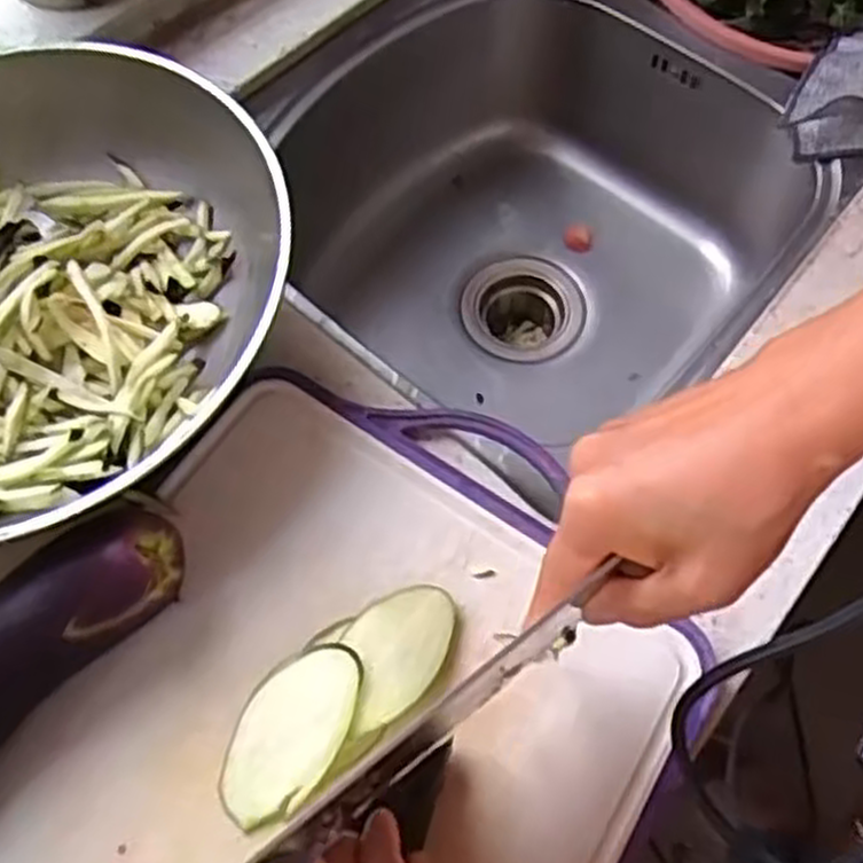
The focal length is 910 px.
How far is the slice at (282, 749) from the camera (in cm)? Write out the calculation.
Endpoints: (338, 642), (239, 829)
Actual size ≈ 9.8 cm
Apparent size = √((338 - 239)² + (829 - 642)²) = 212 px
Distance = focal length · actual size / apparent size = 910 · 9.8 / 212 = 42.1 cm
